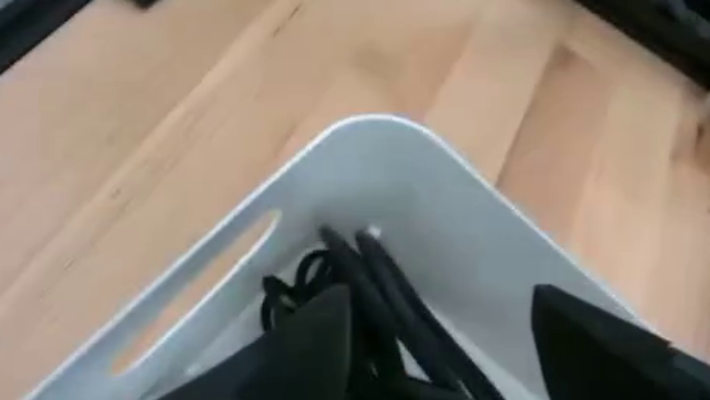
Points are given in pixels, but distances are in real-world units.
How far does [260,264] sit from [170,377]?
48 mm

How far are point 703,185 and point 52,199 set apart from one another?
31.8cm

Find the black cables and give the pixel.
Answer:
(413, 361)

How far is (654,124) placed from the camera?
0.274 metres

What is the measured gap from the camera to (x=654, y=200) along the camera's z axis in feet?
0.827

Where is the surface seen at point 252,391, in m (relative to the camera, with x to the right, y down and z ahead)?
(-0.012, 0.024, 0.062)

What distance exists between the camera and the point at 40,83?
203mm

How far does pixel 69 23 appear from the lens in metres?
0.216

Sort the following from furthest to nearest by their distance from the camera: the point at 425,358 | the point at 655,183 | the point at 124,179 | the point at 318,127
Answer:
the point at 655,183, the point at 318,127, the point at 124,179, the point at 425,358

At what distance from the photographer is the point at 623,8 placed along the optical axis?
11.39 inches

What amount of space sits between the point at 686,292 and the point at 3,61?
32.1cm

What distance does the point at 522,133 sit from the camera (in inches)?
9.79

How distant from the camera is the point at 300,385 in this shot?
68mm

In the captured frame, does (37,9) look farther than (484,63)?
No

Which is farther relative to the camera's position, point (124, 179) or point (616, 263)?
point (616, 263)

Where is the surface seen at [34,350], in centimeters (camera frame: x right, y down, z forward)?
(-10.2, 4.9, 16.6)

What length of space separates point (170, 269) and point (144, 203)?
3.0 centimetres

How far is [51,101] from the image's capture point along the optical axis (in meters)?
0.201
